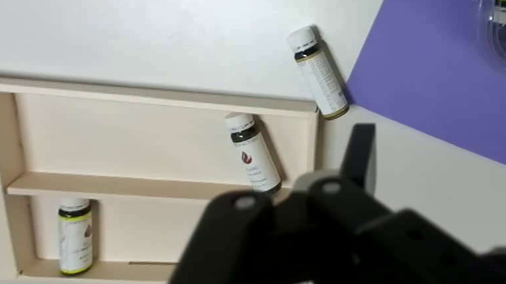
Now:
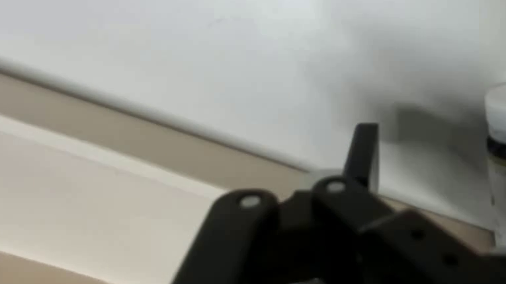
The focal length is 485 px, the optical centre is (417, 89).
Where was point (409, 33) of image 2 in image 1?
[251, 20]
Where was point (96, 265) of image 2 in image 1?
[143, 171]
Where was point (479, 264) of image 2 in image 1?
on the gripper
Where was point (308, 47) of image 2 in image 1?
[212, 37]
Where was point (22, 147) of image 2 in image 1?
[99, 117]
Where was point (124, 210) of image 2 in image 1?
[150, 137]
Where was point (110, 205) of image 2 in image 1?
[144, 136]
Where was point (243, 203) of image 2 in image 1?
on the gripper
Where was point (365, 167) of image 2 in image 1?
on the gripper
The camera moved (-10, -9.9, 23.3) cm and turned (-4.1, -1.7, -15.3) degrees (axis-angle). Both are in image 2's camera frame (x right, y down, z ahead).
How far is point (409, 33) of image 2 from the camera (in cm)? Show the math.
In image 1: (251, 20)
Lens distortion: small
With the camera's turn undone = (251, 20) rotated by (4.1, 1.7, 15.3) degrees = (293, -55)
Parallax in x = 293 - 409 = -116 px
Pixels from centre = 293 - 417 = -124 px
Depth = (focal length * move right - pixels from centre * move ahead) / parallax = (485 * (-10) - (-124) * 23.3) / (-116) = (-4850 - (-2889.2)) / (-116) = -1960.8 / (-116) = 16.9 cm
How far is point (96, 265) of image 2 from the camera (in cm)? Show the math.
In image 1: (143, 171)
Lens distortion: small
With the camera's turn undone = (143, 171) rotated by (4.1, 1.7, 15.3) degrees = (156, 64)
Parallax in y = 64 - 265 = -201 px
Pixels from centre = 64 - 89 = -25 px
Depth = (focal length * move down - pixels from centre * move ahead) / parallax = (485 * (-9.9) - (-25) * 23.3) / (-201) = (-4801.5 - (-582.5)) / (-201) = -4219 / (-201) = 21.0 cm
